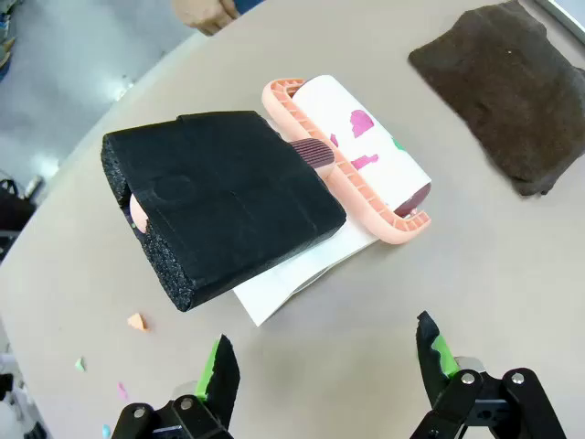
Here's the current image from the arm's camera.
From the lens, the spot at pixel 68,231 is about 29.4cm away.
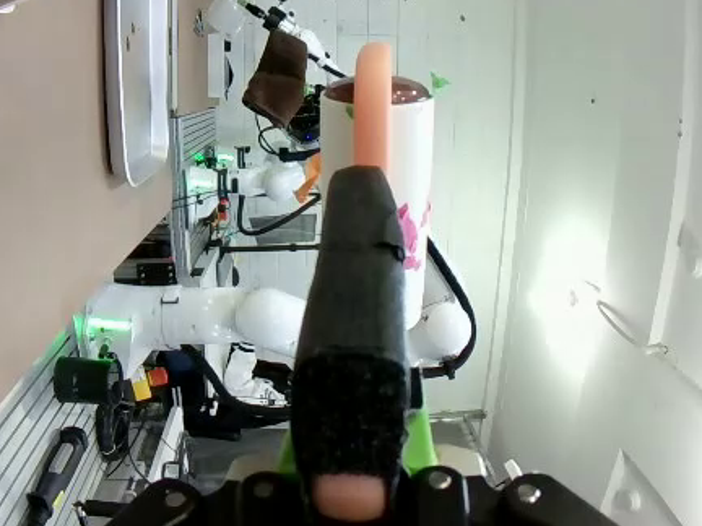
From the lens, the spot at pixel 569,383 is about 315.7cm away.
